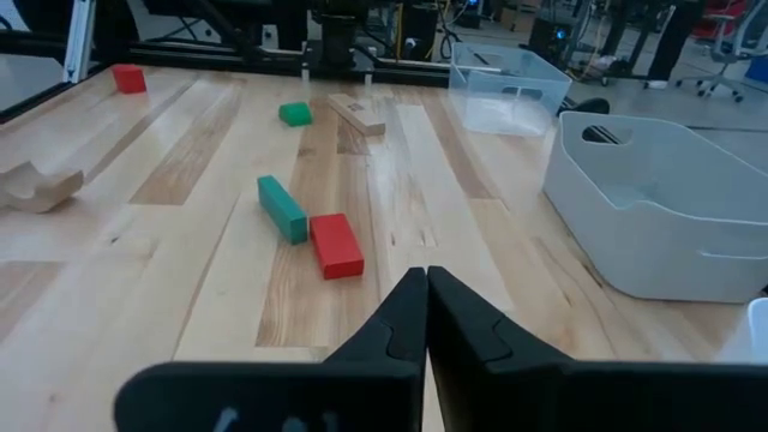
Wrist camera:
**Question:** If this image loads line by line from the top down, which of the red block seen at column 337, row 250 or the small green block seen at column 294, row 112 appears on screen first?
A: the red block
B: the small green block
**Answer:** B

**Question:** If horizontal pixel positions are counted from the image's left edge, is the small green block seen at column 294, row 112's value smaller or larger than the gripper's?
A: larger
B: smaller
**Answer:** B

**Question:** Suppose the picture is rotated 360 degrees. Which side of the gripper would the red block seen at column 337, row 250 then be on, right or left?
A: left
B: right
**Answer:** A

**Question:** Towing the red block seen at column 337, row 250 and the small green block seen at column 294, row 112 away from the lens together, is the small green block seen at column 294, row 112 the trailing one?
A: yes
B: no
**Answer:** B

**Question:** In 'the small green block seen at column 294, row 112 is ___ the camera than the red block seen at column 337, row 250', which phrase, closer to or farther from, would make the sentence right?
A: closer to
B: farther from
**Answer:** B

